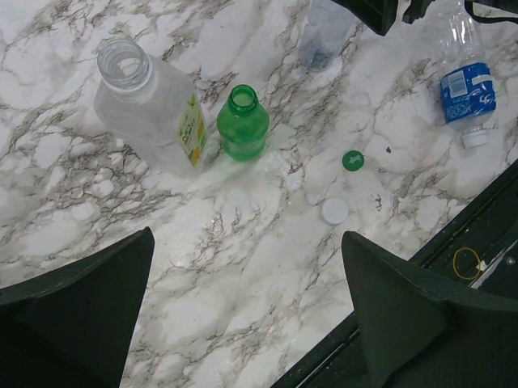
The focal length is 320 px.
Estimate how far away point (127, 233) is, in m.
0.444
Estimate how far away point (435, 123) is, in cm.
49.0
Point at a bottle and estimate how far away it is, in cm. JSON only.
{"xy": [146, 103], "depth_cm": 26.5}
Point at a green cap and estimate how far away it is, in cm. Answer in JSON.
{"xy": [353, 161], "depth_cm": 46.2}
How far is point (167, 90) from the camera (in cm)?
27.6
